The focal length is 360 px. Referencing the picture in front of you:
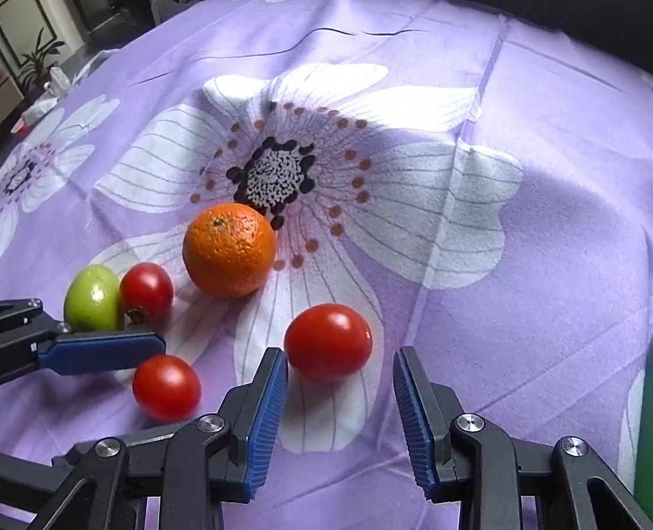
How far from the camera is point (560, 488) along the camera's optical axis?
0.052 metres

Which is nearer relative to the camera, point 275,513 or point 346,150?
point 275,513

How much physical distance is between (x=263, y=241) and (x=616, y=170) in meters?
0.217

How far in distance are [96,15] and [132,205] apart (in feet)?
8.034

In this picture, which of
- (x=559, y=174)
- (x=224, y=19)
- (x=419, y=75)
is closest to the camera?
(x=559, y=174)

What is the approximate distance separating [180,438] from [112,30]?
235.3 cm

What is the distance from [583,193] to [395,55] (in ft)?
0.624

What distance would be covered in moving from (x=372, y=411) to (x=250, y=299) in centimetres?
7.3

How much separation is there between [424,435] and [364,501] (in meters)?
0.055

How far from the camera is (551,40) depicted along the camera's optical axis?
0.264 metres

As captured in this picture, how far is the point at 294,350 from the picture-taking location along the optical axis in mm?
121

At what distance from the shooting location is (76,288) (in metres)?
0.142

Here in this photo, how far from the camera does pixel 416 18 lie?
0.973 feet

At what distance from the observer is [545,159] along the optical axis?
144mm

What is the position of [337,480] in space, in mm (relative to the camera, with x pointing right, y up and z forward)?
(3, -78, 112)

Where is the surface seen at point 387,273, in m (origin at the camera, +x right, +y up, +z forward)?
(0.025, -0.003, 0.145)

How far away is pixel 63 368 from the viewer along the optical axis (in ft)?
0.383

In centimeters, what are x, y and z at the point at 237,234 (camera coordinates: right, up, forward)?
(-3.6, 1.2, 14.1)

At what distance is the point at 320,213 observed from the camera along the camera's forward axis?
168mm

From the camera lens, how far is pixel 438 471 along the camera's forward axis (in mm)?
66

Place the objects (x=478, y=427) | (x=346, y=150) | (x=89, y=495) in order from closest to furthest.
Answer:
(x=89, y=495) → (x=478, y=427) → (x=346, y=150)

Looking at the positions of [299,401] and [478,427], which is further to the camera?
[299,401]
